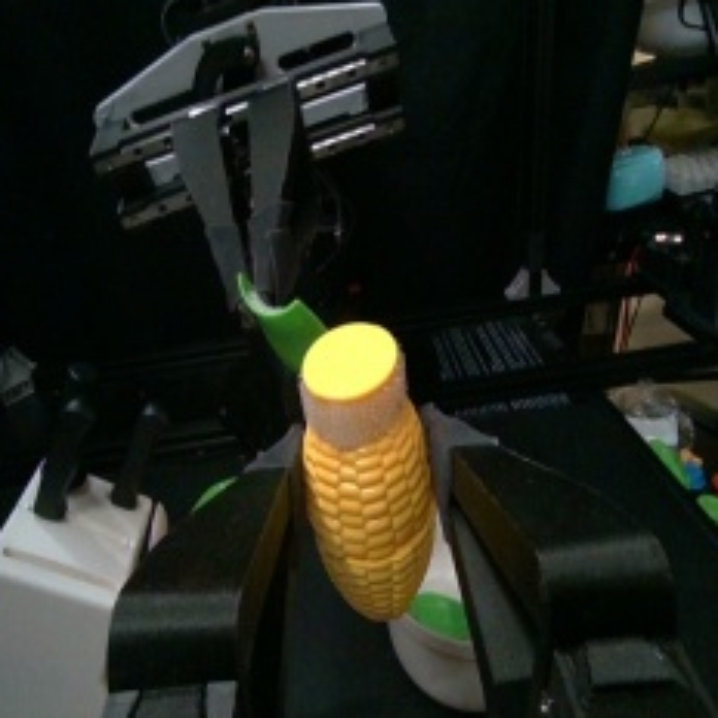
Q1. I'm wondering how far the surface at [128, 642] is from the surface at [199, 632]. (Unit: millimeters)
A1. Looks like 10 mm.

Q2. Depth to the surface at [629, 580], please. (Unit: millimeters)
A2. The camera is 72 mm from the surface at [629, 580].

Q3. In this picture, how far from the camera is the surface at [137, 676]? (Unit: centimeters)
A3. Close to 6.9 cm.

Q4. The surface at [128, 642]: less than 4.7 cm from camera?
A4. no

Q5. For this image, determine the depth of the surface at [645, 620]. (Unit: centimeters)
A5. I'd say 7.2 cm.

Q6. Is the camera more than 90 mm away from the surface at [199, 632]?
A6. no

